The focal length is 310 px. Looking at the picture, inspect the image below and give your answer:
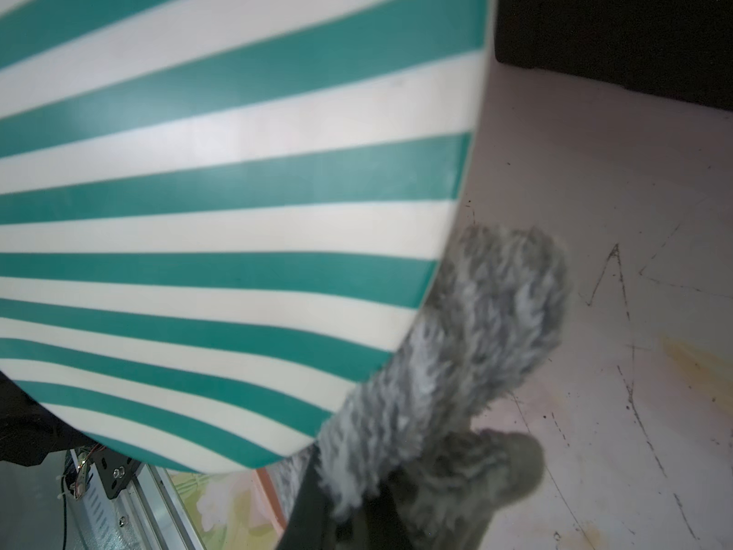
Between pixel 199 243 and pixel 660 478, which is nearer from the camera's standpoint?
pixel 199 243

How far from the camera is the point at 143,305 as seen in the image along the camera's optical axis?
0.08m

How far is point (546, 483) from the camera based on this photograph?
234 mm

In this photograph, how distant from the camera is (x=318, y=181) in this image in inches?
2.00

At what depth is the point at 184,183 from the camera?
0.188 ft

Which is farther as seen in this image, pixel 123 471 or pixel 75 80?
pixel 123 471

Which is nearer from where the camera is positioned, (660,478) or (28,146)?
(28,146)

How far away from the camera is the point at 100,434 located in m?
0.12

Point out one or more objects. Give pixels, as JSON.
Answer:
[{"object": "grey cloth", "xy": [464, 351]}]

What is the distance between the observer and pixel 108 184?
6.2 centimetres

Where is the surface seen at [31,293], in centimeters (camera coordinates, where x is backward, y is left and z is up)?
(-9.2, 11.0, -0.6)

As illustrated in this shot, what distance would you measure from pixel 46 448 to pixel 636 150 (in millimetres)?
666

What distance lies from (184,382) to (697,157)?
0.36 m

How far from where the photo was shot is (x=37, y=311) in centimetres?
9.6

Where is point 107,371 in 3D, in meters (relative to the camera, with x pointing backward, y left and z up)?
(-0.101, 0.091, -0.032)

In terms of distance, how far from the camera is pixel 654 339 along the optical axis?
0.23m

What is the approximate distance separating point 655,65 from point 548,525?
32.1cm

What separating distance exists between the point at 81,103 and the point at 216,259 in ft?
0.12
